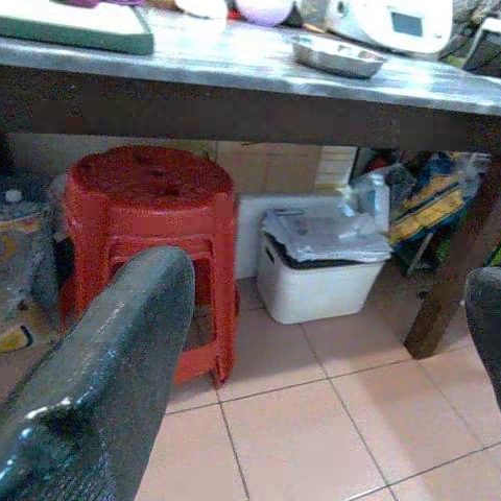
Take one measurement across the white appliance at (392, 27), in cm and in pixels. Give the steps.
Real span ≈ 31.0 cm
Opposite edges: (327, 27), (451, 27)
Apparent span = 451 - 327 = 124 px
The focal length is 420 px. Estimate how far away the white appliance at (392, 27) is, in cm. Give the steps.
Distance = focal length * real span / apparent span = 420 * 31.0 / 124 = 105.0 cm
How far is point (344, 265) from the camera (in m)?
1.117
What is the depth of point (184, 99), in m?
0.509
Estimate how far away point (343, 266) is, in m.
1.117
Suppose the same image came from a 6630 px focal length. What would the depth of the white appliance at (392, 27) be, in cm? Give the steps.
Distance = focal length * real span / apparent span = 6630 * 31.0 / 124 = 1657.5 cm
